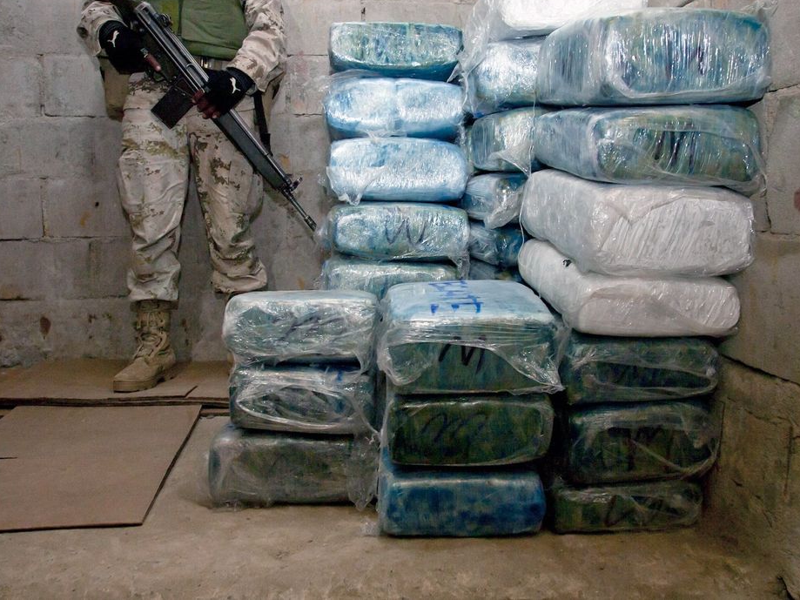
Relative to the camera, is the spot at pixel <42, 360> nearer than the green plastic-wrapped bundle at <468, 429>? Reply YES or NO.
NO
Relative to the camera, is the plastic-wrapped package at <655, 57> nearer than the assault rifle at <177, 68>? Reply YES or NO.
YES
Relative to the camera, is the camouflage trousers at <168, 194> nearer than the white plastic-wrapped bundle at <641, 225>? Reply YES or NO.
NO
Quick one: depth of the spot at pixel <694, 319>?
167.5 centimeters, roughly.
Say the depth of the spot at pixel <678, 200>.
Close to 162.8 centimeters.
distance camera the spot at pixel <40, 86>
295.8 centimeters.
